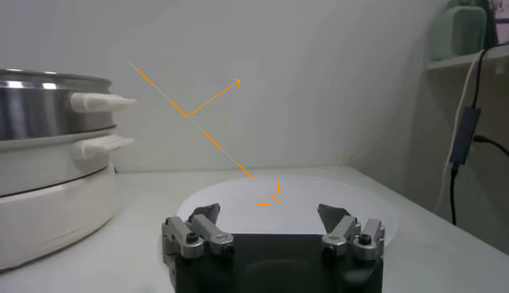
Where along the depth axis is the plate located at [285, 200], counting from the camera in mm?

490 mm or so.

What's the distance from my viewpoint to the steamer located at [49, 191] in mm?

Depth: 306 mm.

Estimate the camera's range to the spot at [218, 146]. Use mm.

It's 713 mm away.

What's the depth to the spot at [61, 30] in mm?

It's roughly 634 mm from the lens.

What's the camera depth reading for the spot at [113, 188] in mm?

420 mm or so.

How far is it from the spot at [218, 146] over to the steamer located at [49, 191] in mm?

Approximately 435 mm.

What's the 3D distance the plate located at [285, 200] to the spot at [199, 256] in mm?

358 mm or so.

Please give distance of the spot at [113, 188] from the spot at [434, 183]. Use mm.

My estimate is 878 mm.

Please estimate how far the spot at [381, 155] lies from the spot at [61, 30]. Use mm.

I get 913 mm.

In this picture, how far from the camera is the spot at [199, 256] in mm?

The depth is 145 mm.

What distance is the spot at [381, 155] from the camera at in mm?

It's roughly 769 mm from the lens.

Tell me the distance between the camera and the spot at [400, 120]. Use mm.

757 mm, roughly.

